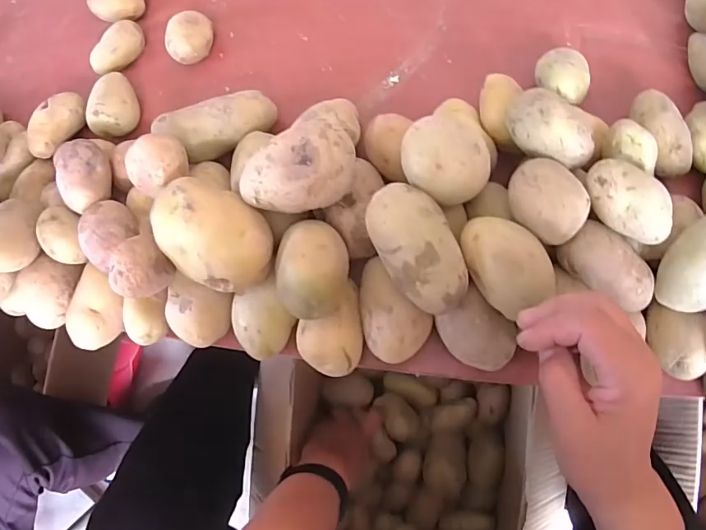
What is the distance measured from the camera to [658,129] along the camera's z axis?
353mm

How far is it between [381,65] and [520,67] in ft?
0.44

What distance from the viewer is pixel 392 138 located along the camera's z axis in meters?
0.39

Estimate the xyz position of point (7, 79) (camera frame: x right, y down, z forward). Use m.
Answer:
(-0.457, -0.264, 0.538)

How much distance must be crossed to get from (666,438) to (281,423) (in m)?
0.48

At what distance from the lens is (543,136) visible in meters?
0.33

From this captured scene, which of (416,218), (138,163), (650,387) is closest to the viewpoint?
(650,387)

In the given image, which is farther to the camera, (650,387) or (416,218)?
(416,218)

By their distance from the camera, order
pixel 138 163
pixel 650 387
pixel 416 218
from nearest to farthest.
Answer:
pixel 650 387 < pixel 416 218 < pixel 138 163

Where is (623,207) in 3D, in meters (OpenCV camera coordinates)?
(0.188, -0.040, 0.311)

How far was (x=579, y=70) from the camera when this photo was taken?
0.37m

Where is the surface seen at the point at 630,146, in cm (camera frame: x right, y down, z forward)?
(21.2, -8.9, 33.2)

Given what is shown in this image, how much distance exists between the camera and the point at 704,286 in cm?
30.2

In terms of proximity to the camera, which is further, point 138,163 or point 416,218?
point 138,163

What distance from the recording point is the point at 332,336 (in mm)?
365

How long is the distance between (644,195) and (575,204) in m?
0.05

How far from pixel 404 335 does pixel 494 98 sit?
199mm

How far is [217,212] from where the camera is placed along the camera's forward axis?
0.34 m

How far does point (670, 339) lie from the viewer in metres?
0.33

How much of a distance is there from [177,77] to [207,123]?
0.12 meters

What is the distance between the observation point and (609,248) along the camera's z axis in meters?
0.32

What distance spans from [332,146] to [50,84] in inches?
16.77
